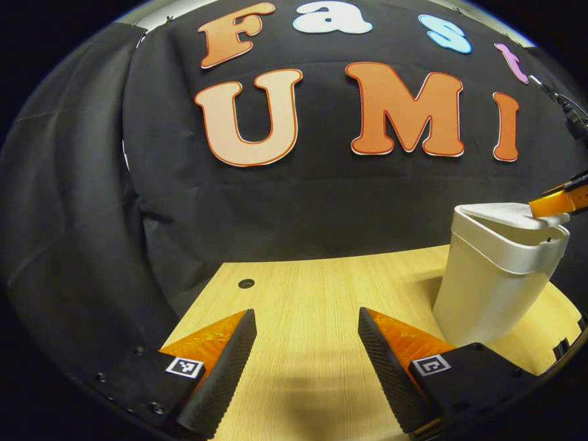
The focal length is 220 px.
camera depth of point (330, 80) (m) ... 0.444
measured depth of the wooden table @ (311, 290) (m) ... 0.553
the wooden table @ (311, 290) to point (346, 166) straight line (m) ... 0.400
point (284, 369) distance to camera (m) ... 0.301
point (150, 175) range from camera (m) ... 0.495
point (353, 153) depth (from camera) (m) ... 0.535
